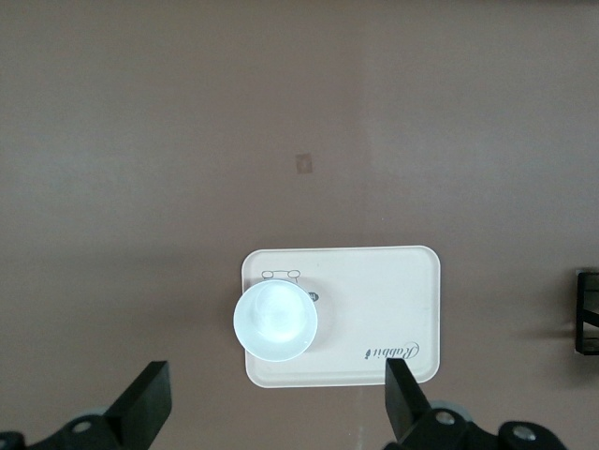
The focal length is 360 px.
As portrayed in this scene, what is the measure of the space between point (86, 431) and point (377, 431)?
1.920ft

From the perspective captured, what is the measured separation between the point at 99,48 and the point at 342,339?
580mm

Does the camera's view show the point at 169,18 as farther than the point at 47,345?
No

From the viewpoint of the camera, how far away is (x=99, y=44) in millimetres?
541

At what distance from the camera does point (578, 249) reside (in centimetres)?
56.6

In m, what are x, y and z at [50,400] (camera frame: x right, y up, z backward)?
(-0.407, -0.277, -0.580)

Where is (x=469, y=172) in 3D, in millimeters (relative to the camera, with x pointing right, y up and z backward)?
(257, 86, -557)

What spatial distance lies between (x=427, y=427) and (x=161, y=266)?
20.88 inches

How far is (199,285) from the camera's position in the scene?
56.8cm

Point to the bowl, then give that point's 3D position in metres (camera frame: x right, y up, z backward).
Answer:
[276,322], at (-0.040, -0.142, -0.557)

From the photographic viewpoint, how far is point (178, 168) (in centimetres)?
55.5

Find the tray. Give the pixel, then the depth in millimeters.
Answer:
[374,310], 571 millimeters

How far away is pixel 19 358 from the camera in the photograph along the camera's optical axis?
57.5 cm

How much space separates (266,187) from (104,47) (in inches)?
12.63

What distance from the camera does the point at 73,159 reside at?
553mm

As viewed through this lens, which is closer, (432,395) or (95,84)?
(95,84)

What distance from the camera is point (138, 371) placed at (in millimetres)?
577

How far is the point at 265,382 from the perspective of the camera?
57.8 cm
